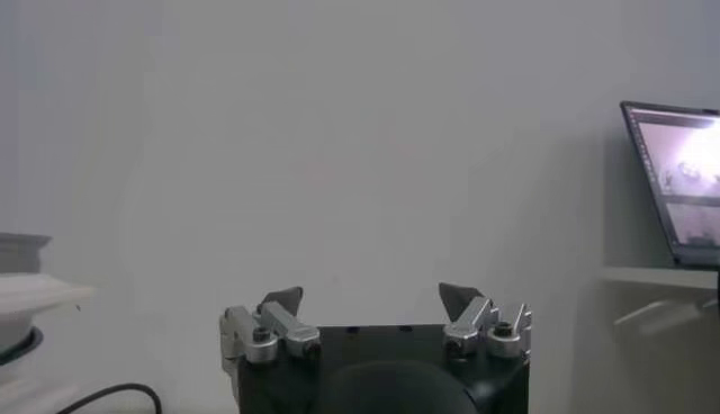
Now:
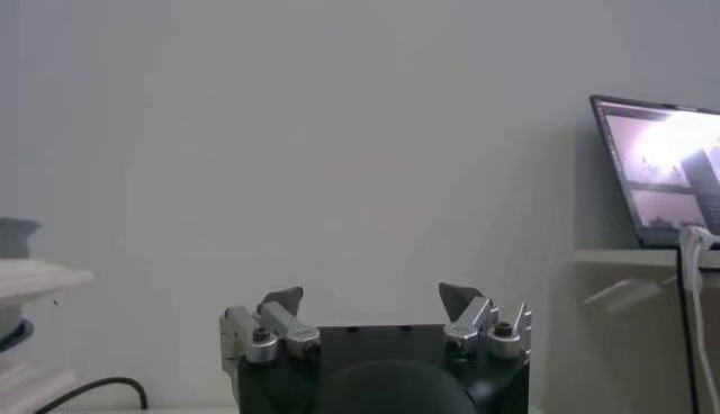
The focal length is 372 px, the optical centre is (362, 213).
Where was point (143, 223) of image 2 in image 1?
[161, 232]
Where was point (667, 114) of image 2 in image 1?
[708, 120]
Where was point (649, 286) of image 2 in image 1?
[687, 308]
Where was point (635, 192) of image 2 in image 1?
[670, 206]
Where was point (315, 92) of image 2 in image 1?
[331, 103]
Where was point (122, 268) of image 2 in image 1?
[140, 276]
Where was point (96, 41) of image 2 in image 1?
[122, 57]
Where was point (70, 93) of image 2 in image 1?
[97, 107]
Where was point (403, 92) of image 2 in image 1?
[421, 102]
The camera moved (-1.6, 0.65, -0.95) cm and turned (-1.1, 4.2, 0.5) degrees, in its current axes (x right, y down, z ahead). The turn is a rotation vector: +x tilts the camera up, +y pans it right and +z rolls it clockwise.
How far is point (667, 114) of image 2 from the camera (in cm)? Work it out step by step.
Same point in image 1: (708, 120)
Lens distortion: small
With the camera's turn undone = (708, 120) rotated by (1.1, -4.2, -0.5) degrees = (661, 116)
Shift in x = 661 - 667 = -6 px, too small to triangulate
Depth ~ 59.1 cm
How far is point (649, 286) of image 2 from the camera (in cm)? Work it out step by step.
Same point in image 1: (687, 308)
Lens distortion: small
With the camera's turn undone = (687, 308) rotated by (1.1, -4.2, -0.5) degrees = (641, 293)
Shift in x = 641 - 649 = -8 px, too small to triangulate
Depth ~ 45.8 cm
